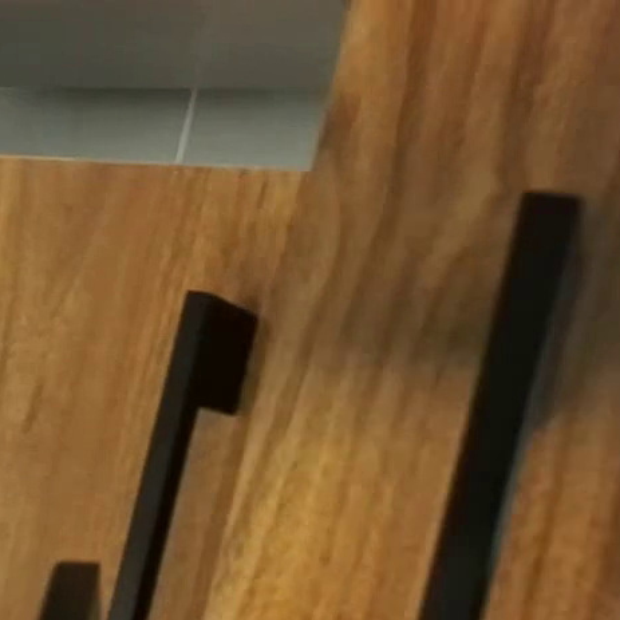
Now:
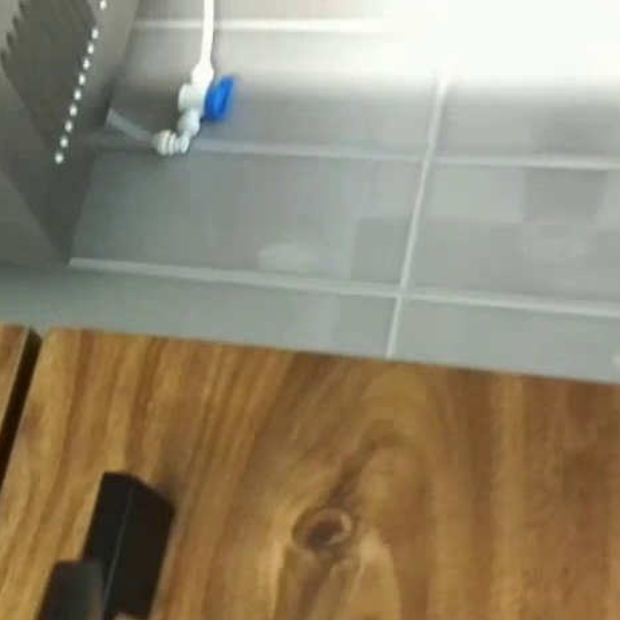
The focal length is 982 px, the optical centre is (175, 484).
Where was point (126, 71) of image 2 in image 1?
out of view
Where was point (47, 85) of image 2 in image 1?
out of view
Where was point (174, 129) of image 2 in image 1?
out of view
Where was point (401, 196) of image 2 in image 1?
out of view
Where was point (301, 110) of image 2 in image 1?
out of view
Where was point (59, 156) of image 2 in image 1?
out of view
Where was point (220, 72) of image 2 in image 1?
out of view
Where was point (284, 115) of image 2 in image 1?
out of view
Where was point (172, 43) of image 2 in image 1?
out of view
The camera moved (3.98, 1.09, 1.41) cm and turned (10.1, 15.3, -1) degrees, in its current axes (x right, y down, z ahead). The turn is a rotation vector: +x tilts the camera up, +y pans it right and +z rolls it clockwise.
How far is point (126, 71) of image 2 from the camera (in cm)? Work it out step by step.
In image 1: out of view, so can't triangulate
Depth by eye ~ 76.5 cm
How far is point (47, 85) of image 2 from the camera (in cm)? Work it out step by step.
In image 1: out of view, so can't triangulate
Depth by eye ~ 59.9 cm
